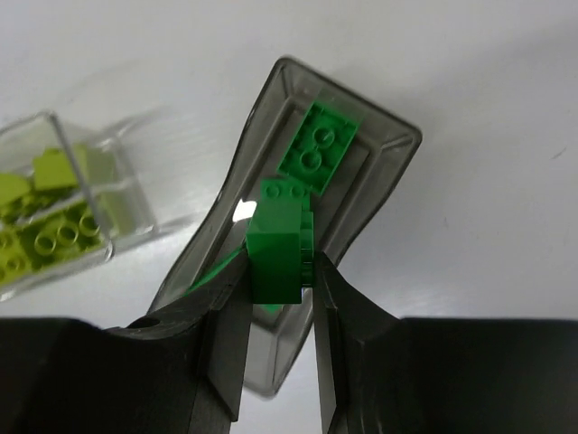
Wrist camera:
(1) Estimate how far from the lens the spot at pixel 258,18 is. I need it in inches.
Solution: 9.0 inches.
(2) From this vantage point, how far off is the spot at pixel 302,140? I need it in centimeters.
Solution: 20.1 centimeters.
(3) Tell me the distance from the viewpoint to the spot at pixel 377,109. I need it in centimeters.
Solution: 16.8 centimeters.
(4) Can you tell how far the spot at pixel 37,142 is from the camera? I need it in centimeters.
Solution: 23.7 centimeters.
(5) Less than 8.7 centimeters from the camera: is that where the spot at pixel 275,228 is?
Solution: No.
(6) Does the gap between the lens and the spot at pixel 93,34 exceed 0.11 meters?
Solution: Yes.
